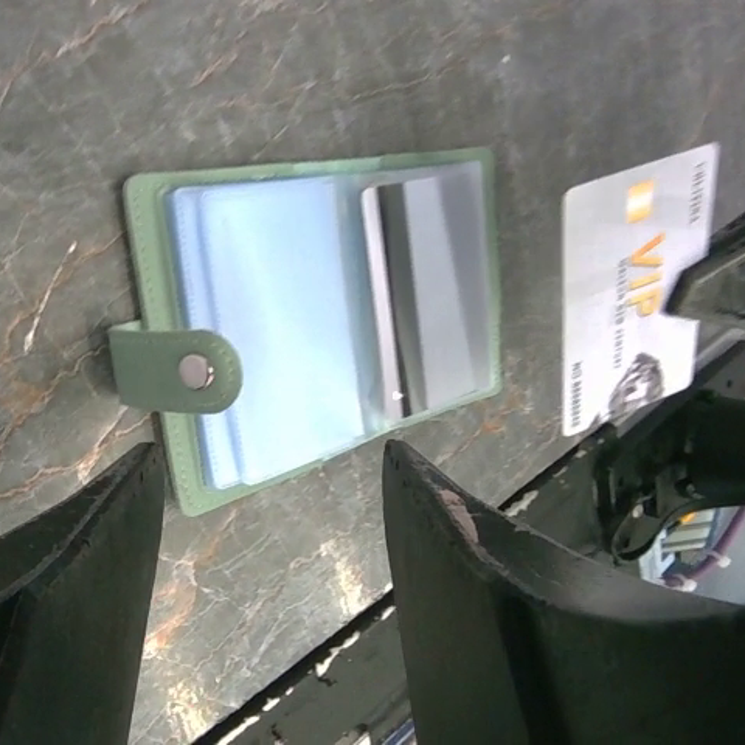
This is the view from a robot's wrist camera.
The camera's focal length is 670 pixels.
Give me the width of the card holder located at <252, 236>, please. Answer: 0.101 m
Kindly provide the distance between the card holder located at <252, 236> and the pocketed card located at <637, 216>. Answer: 0.114 m
Estimate the distance from the camera to the card holder located at <252, 236>. Answer: 0.207 m
